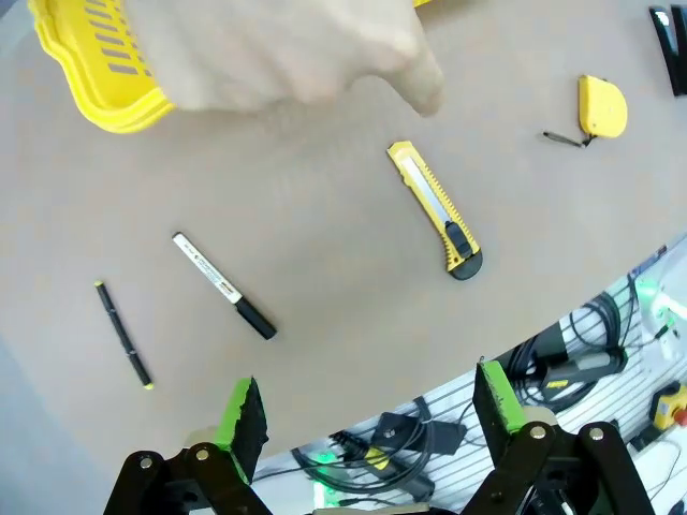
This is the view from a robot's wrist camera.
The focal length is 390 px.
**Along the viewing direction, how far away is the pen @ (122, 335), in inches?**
14.8

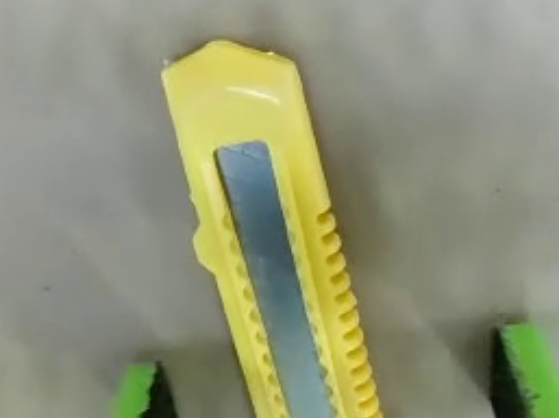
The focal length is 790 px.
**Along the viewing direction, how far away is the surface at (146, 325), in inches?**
6.1

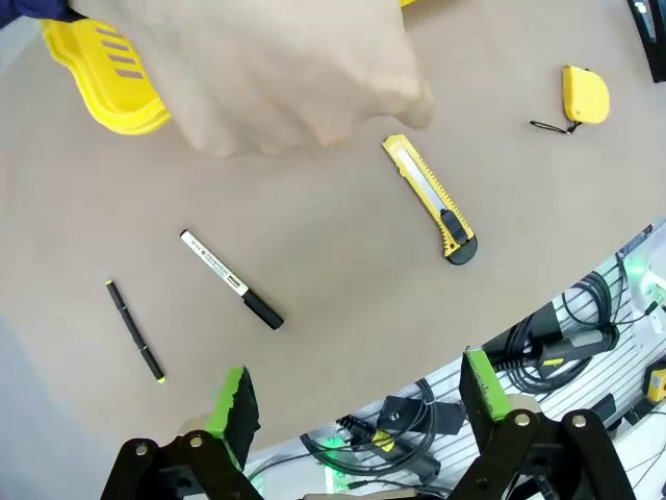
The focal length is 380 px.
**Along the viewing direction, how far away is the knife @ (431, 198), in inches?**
14.0

